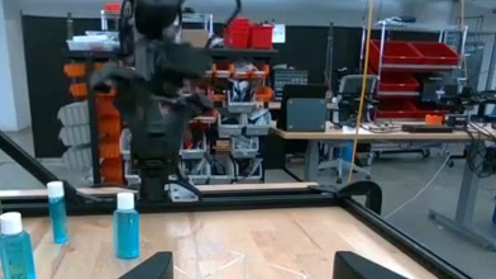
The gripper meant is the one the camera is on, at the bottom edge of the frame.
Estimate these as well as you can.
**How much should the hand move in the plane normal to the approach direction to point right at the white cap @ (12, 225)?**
247 mm to the left / 141 mm down.

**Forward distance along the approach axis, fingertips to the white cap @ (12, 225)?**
Around 337 mm.

